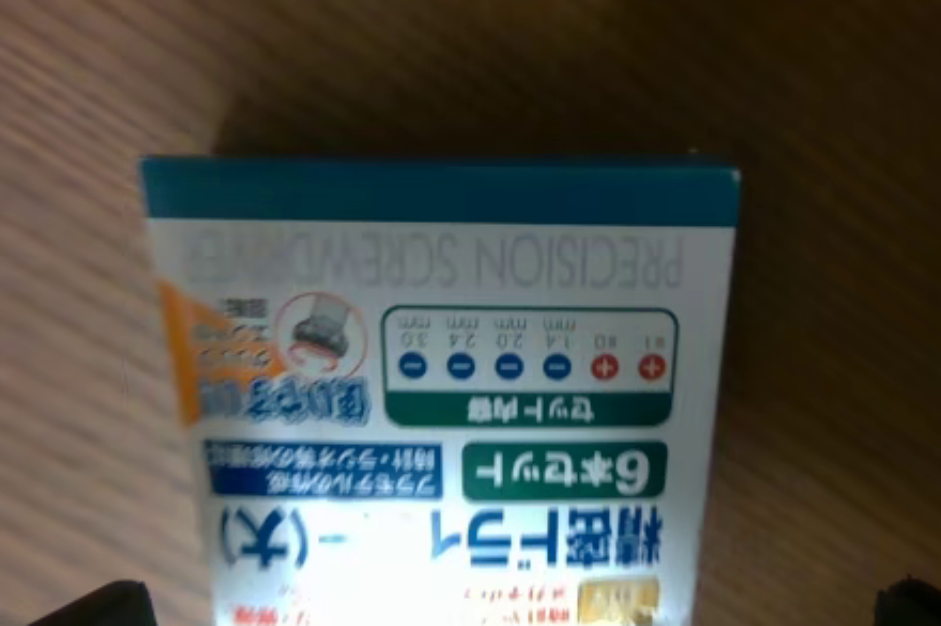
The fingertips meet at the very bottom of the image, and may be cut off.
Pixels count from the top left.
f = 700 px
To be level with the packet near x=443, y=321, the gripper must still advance 13mm.
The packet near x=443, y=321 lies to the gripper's left.
